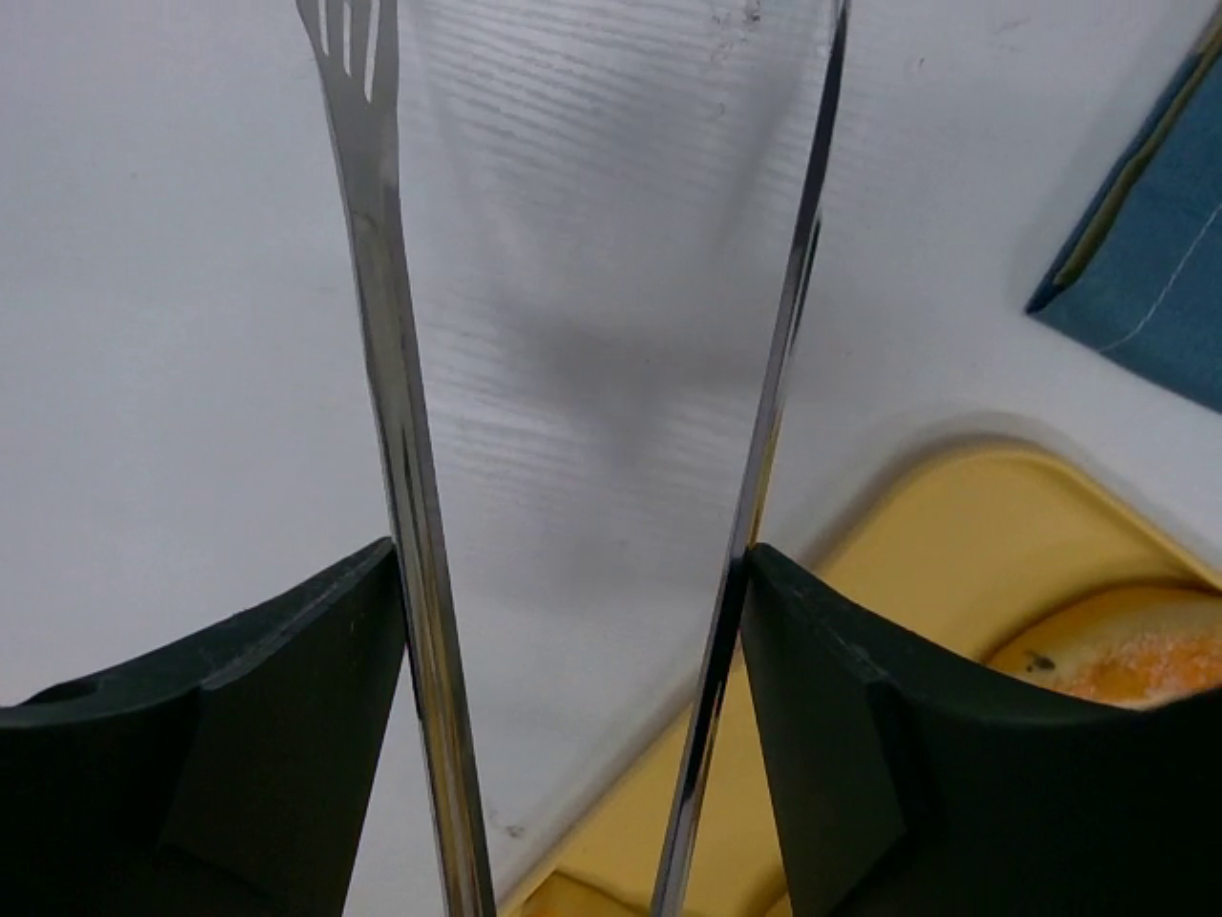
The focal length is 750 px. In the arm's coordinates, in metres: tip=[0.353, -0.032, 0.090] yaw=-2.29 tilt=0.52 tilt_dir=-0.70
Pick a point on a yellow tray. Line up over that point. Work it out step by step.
Yellow tray: pixel (999, 530)
Where the gripper would land: (587, 441)
Gap right in the image ~ 0.120 m
Gap up in the image ~ -0.024 m
Image right, in the arm's axes = (cos(yaw), sin(yaw)) = (cos(-2.29), sin(-2.29)) = (-0.659, -0.752)
Image up, in the arm's axes = (-sin(yaw), cos(yaw)) = (0.752, -0.659)
Move = gap right * image right + gap up * image up = 0.120 * (-0.659, -0.752) + (-0.024) * (0.752, -0.659) = (-0.097, -0.074) m
New position = tip + move = (0.353, -0.032) + (-0.097, -0.074) = (0.256, -0.106) m
Length of the move = sqrt((-0.097)**2 + (-0.074)**2) = 0.122 m
Lined up already (within 0.02 m)? 0.122 >= 0.02, so no
